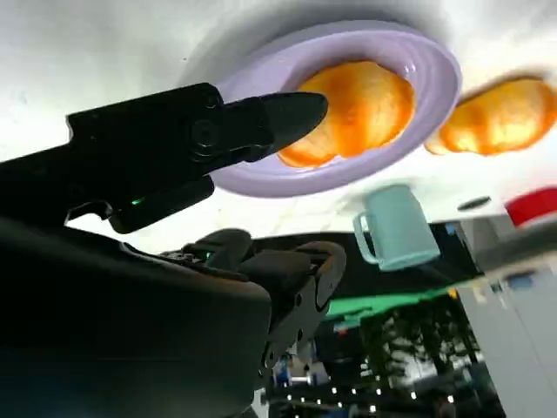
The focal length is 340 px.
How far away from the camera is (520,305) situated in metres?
1.89

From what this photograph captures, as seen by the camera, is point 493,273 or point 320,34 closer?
point 320,34

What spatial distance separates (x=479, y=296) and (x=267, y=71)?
2.34 m

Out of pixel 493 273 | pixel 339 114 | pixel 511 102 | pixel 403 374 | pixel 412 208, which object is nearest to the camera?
pixel 339 114

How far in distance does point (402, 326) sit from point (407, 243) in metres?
4.09

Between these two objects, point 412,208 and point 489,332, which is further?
point 489,332

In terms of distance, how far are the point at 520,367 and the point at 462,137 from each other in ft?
7.37

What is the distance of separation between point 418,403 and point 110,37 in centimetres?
486.3

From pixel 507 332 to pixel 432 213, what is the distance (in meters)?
1.86

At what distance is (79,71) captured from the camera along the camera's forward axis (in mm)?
184

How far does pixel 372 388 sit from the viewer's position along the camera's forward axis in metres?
4.13

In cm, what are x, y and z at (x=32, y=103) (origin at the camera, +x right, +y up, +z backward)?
(-14.4, 6.4, -19.8)

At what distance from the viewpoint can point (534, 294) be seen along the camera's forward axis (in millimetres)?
1822

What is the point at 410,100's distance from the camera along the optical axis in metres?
0.22

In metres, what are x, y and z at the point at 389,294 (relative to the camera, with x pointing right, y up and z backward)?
(0.301, -0.225, -0.925)

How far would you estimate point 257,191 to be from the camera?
32.1 cm

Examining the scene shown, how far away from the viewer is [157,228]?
41.0 centimetres

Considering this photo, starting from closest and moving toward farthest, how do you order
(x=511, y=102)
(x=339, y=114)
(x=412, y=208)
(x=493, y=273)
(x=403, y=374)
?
(x=339, y=114)
(x=511, y=102)
(x=412, y=208)
(x=493, y=273)
(x=403, y=374)

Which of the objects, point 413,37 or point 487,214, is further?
point 487,214

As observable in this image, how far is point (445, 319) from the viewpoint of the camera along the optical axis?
154.14 inches

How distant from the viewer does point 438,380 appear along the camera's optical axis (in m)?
3.97

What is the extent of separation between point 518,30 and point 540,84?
0.07 m

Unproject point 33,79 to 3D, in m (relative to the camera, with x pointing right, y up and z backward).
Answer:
(-0.133, 0.072, -0.183)
